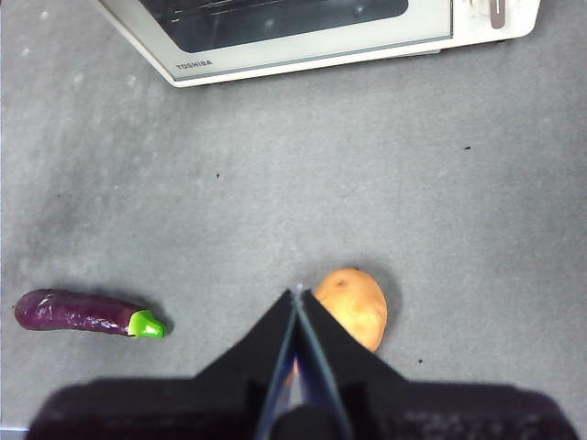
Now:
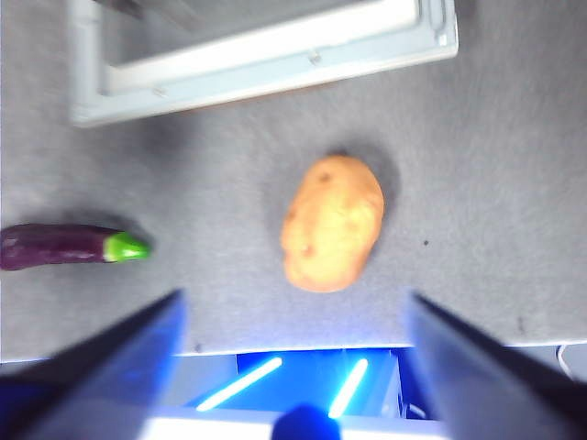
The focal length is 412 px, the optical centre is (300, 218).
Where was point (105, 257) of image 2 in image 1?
[127, 329]
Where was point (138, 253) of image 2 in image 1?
[156, 332]
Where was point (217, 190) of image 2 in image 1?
[241, 285]
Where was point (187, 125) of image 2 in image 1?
[226, 228]
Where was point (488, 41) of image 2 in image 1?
[480, 203]
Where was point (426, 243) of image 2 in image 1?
[420, 361]
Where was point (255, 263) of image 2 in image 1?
hidden
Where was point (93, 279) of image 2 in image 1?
[103, 352]
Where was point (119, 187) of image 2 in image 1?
[153, 271]
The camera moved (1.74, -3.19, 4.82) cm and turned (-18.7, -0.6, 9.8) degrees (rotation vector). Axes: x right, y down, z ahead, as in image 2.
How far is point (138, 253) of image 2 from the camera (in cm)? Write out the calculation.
Match in image 1: (156, 332)
Lens distortion: small
Corrected for the turn = (156, 332) rotated by (18.7, 0.6, -9.8) degrees = (176, 216)
Disparity in x = 176 - 138 = 38 px
Pixels from centre = 176 - 300 = -124 px
Depth = (focal length * move right - pixels from centre * move ahead) / disparity = (412 * 1.74 - (-124) * 4.82) / 38 = (716.88 - (-597.68)) / 38 = 1314.56 / 38 = 34.6 cm
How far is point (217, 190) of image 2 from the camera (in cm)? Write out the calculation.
Match in image 1: (241, 285)
Lens distortion: small
Corrected for the turn = (241, 285) rotated by (18.7, 0.6, -9.8) degrees = (246, 159)
Disparity in y = 159 - 190 = -31 px
Pixels from centre = 159 - 218 = -59 px
Depth = (focal length * move down - pixels from centre * move ahead) / disparity = (412 * (-3.19) - (-59) * 4.82) / (-31) = (-1314.28 - (-284.38)) / (-31) = -1029.9 / (-31) = 33.2 cm
